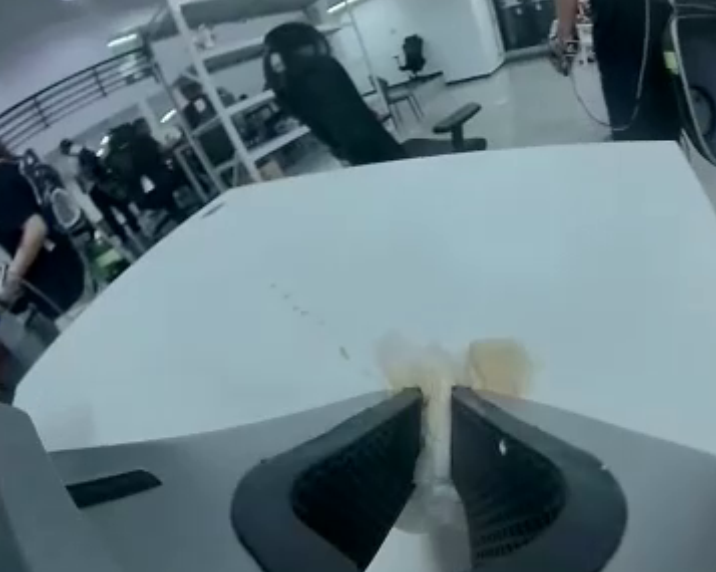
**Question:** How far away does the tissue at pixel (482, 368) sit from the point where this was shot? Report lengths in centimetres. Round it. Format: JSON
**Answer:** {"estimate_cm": 12}

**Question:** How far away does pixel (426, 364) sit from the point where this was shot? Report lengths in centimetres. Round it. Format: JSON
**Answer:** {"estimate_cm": 14}

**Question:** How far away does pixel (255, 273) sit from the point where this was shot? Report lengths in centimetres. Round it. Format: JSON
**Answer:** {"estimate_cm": 28}

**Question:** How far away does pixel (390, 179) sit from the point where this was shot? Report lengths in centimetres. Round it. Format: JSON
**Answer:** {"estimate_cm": 32}

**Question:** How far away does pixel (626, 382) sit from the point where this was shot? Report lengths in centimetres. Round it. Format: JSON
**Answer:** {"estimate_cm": 8}

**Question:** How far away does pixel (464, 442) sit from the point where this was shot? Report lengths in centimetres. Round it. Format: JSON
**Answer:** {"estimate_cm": 10}

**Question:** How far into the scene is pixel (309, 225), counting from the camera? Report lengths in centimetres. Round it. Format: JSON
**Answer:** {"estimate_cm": 31}

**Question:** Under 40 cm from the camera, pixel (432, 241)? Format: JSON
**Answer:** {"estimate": true}

